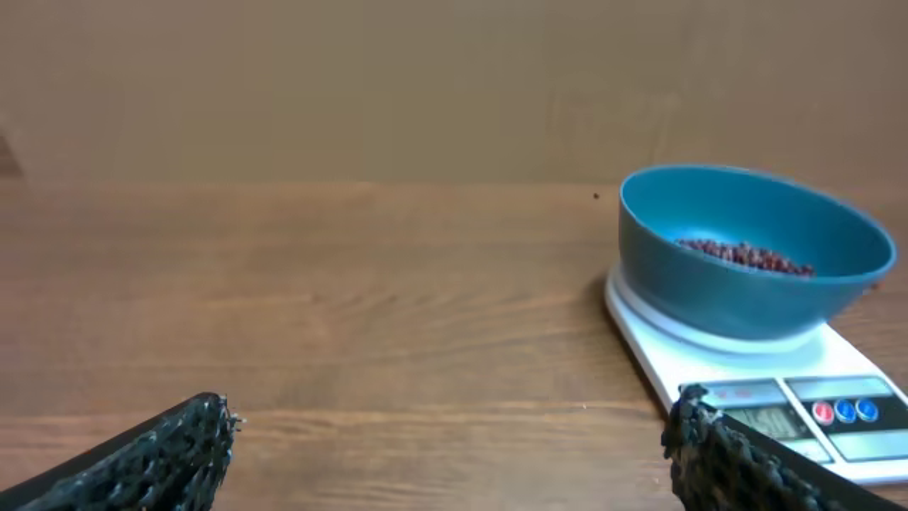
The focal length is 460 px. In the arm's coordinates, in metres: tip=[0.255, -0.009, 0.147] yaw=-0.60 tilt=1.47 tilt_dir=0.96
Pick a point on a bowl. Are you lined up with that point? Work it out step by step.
Bowl: at (751, 284)
Spot straight below the gripper: below the image
Offset right in the image: about 0.172 m
Offset up in the image: about 0.149 m
Image right, in the arm's axes = (cos(yaw), sin(yaw)) = (cos(-0.60), sin(-0.60)) = (0.825, -0.565)
Image up, in the arm's axes = (-sin(yaw), cos(yaw)) = (0.565, 0.825)
Move = offset right * image right + offset up * image up = 0.172 * (0.825, -0.565) + 0.149 * (0.565, 0.825) = (0.226, 0.026) m
Goal = tip + move = (0.255, -0.009) + (0.226, 0.026) = (0.481, 0.017) m
Length of the move = sqrt(0.226^2 + 0.026^2) = 0.227 m
Lined up (within 0.02 m)? 0.227 >= 0.02, so no
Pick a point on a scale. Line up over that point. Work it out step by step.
Scale: at (773, 383)
Spot straight below the gripper: below the image
Offset right in the image: about 0.211 m
Offset up in the image: about 0.143 m
Image right, in the arm's axes = (cos(yaw), sin(yaw)) = (cos(-0.60), sin(-0.60)) = (0.825, -0.565)
Image up, in the arm's axes = (-sin(yaw), cos(yaw)) = (0.565, 0.825)
Move = offset right * image right + offset up * image up = 0.211 * (0.825, -0.565) + 0.143 * (0.565, 0.825) = (0.255, -0.001) m
Goal = tip + move = (0.255, -0.009) + (0.255, -0.001) = (0.510, -0.010) m
Length of the move = sqrt(0.255^2 + (-0.001)^2) = 0.255 m
Lined up to begin with (within 0.02 m)? 0.255 >= 0.02, so no
